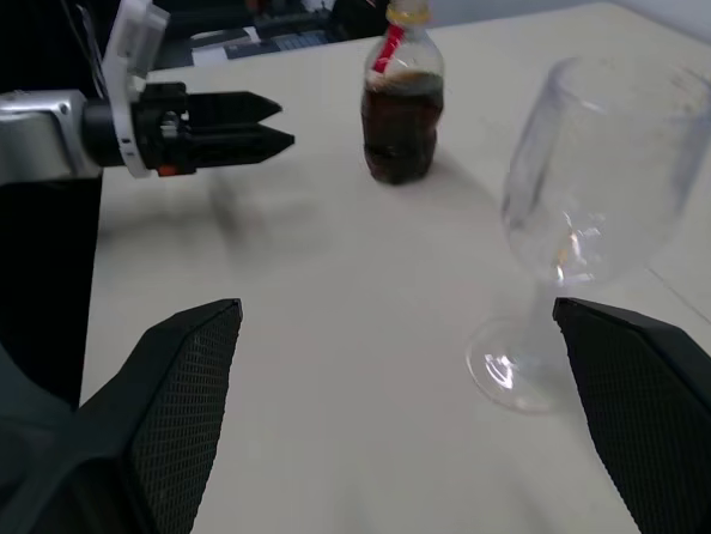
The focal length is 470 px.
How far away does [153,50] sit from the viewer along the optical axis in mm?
327

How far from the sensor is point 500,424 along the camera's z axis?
26.9 cm

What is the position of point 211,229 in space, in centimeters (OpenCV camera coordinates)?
(-12.2, -3.2, 39.8)

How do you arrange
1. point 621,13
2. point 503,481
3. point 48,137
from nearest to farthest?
1. point 503,481
2. point 48,137
3. point 621,13

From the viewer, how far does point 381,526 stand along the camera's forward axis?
0.233 metres

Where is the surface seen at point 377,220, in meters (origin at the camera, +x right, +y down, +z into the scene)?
(0.018, -0.039, 0.398)

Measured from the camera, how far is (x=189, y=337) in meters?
0.075

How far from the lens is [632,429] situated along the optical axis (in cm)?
7.7

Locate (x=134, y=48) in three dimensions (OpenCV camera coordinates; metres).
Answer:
(-0.150, -0.149, 0.316)

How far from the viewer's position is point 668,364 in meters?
0.069

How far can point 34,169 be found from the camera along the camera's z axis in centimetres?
33.2

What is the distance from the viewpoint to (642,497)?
0.075 m

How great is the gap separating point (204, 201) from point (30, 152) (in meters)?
0.136

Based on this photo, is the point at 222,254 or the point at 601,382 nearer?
the point at 601,382

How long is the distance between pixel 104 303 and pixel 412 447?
0.246 metres

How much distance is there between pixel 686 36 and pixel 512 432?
693 millimetres

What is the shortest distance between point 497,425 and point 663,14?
0.721 m

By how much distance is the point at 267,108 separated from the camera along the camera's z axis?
15.60 inches

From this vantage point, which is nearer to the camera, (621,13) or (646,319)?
(646,319)

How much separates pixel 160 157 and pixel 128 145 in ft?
0.074

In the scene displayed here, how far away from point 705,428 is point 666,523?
0.059 feet

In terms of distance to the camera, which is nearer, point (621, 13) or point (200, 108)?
point (200, 108)

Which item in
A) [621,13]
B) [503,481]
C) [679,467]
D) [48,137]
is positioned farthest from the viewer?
[621,13]
